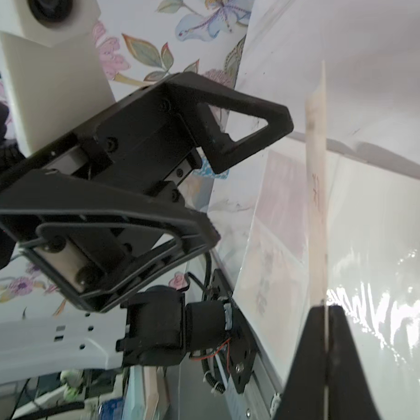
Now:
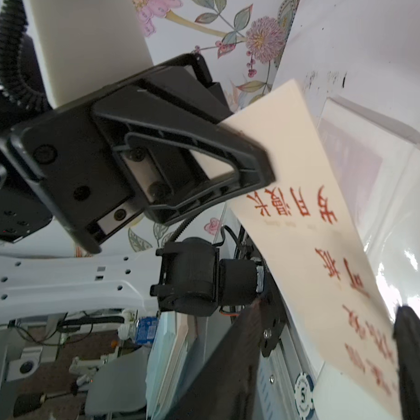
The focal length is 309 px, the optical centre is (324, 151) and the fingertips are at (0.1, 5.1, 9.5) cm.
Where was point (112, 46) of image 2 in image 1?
[80, 89]
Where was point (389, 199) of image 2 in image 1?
[328, 205]
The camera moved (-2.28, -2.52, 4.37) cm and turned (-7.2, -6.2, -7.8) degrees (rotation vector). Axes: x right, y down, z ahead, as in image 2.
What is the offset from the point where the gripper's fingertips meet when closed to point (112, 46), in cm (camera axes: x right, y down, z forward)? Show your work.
Match in image 1: (80, 89)
Lens distortion: small, but non-square pixels can throw off triangulation
Estimated depth: about 13.8 cm
Right of the camera: about -9.5 cm
Down from the camera: about -4.4 cm
From the fingertips = (right, down, depth) - fingertips = (-9.5, -4.4, 13.8) - (0.1, 5.1, 9.5) = (-9.6, -9.5, 4.3) cm
Would closing now pinch that exact spot? no
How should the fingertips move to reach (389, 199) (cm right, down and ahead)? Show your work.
Match in image 1: (328, 205)
Lens distortion: small
Without the rotation = (328, 205) rotated by (7.2, 6.2, 7.8) degrees = (357, 168)
Shift in x = 357 - 389 = -32 px
Pixels from centre = 357 - 324 = 33 px
Depth = (focal length * move right - pixels from centre * move ahead) / shift = (309 * (-2.28) - 33 * 4.37) / (-32) = (-704.52 - 144.21) / (-32) = -848.73 / (-32) = 26.5 cm
Right of the camera: about 5.6 cm
Down from the camera: about 3.8 cm
From the fingertips = (right, down, depth) - fingertips = (5.6, 3.8, 26.5) - (0.1, 5.1, 9.5) = (5.5, -1.3, 17.0) cm
Would closing now pinch that exact spot? no
